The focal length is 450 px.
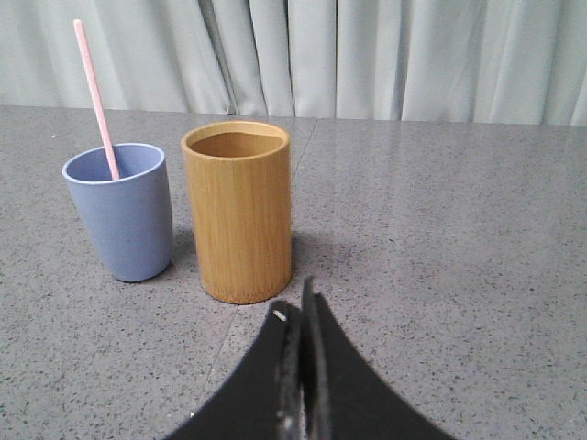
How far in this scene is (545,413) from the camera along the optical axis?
0.280 meters

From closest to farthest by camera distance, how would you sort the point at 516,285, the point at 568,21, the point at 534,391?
the point at 534,391 < the point at 516,285 < the point at 568,21

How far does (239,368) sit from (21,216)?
0.518 metres

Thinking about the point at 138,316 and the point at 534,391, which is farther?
the point at 138,316

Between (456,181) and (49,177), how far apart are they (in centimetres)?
52.0

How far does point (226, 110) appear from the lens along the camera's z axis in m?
0.799

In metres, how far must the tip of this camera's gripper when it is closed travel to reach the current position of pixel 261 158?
0.210

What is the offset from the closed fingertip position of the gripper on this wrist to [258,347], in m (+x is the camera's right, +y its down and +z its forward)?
(-0.009, -0.005, -0.028)

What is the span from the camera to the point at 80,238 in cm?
46.6

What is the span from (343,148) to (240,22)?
26.4 centimetres

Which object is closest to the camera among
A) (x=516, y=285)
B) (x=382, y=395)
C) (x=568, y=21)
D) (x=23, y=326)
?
(x=382, y=395)

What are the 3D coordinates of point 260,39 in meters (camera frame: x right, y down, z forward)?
(-0.047, -0.272, 0.726)

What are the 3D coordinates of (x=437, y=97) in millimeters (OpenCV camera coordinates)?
(235, -179, 725)

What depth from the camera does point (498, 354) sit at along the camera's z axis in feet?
1.053

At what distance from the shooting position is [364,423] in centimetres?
6.4

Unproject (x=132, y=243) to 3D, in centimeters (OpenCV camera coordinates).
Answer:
(-13.0, 2.8, 37.2)

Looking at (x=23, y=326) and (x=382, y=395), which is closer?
(x=382, y=395)

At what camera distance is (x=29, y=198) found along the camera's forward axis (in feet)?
1.791

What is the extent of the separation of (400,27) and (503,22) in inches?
5.65

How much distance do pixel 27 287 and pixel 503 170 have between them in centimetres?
54.3

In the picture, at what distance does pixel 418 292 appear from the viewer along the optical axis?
379 millimetres

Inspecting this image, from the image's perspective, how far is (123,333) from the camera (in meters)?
0.349

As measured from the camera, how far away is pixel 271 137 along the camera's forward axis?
0.366 m

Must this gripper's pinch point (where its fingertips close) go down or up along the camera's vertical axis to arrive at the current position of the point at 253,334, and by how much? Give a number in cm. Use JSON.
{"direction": "down", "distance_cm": 6.3}

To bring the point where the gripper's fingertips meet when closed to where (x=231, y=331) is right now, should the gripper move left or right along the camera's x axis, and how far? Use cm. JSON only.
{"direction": "left", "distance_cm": 4.8}

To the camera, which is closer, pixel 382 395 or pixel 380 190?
pixel 382 395

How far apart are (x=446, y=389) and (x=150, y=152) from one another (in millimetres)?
295
